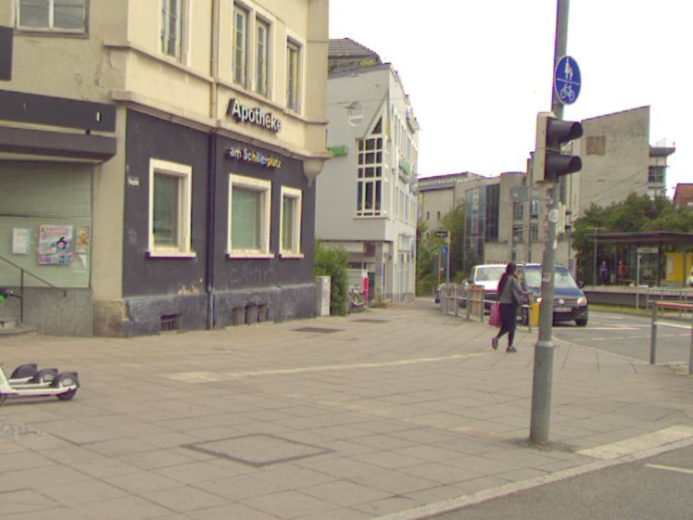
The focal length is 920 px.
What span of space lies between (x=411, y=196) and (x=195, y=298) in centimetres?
3803

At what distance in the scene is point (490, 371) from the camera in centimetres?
1308

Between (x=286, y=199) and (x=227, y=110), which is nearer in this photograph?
(x=227, y=110)

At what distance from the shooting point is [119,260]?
16079 millimetres

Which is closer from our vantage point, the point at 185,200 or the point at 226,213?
the point at 185,200

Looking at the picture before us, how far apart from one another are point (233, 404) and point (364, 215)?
3251 cm

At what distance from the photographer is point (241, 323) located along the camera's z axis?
20.9m

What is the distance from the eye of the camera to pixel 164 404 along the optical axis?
9.15m

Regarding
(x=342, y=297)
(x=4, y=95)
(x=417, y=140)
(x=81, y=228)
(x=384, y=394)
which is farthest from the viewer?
(x=417, y=140)

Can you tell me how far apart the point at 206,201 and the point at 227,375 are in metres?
8.41

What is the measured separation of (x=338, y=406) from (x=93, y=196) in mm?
7984

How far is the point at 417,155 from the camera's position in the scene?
196 ft

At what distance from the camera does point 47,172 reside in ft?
50.9

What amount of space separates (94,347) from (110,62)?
5136 millimetres

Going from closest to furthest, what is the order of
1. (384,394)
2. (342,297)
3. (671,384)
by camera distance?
(384,394)
(671,384)
(342,297)

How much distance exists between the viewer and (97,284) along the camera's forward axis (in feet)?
52.5

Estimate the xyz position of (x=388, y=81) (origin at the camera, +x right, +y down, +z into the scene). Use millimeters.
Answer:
(1721, -7503, 40659)

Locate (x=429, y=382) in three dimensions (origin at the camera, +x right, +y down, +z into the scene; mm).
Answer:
(978, 1437, 11513)

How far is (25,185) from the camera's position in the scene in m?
15.4

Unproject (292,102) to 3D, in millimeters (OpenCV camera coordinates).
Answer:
(-1537, -4155, 25263)

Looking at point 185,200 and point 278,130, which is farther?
point 278,130

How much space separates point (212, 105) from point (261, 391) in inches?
409

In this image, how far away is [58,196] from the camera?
51.1ft
